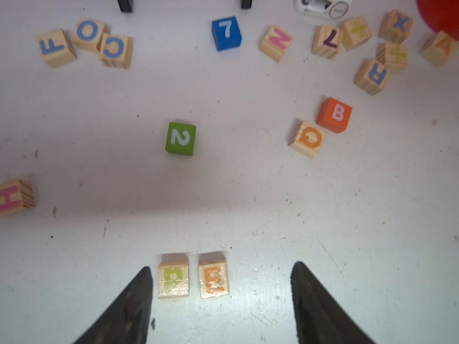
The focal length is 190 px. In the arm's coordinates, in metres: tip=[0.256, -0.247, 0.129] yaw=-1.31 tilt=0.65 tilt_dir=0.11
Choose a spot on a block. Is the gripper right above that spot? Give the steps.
Block: pixel (57, 54)
Going straight down, the gripper lands at: (202, 237)
Error right in the picture ≈ -0.162 m
Error up in the picture ≈ 0.189 m
Picture right, in the arm's axes = (cos(yaw), sin(yaw)) = (cos(-1.31), sin(-1.31)) = (0.258, -0.966)
Picture up, in the arm's axes = (-sin(yaw), cos(yaw)) = (0.966, 0.258)
Move = error right × picture right + error up × picture up = -0.162 × (0.258, -0.966) + 0.189 × (0.966, 0.258) = (0.141, 0.205) m
Target = tip + move = (0.256, -0.247) + (0.141, 0.205) = (0.397, -0.042) m
Distance to move = √(0.141² + 0.205²) = 0.249 m
Lined up (within 0.02 m)? 0.249 ≥ 0.02, so no
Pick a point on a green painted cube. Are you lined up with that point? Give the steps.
Green painted cube: pixel (182, 133)
Going straight down, the gripper lands at: (202, 237)
Error right in the picture ≈ -0.024 m
Error up in the picture ≈ 0.106 m
Picture right, in the arm's axes = (cos(yaw), sin(yaw)) = (cos(-1.31), sin(-1.31)) = (0.258, -0.966)
Picture up, in the arm's axes = (-sin(yaw), cos(yaw)) = (0.966, 0.258)
Move = error right × picture right + error up × picture up = -0.024 × (0.258, -0.966) + 0.106 × (0.966, 0.258) = (0.096, 0.051) m
Target = tip + move = (0.256, -0.247) + (0.096, 0.051) = (0.352, -0.196) m
Distance to move = √(0.096² + 0.051²) = 0.109 m
Lined up (within 0.02 m)? 0.109 ≥ 0.02, so no
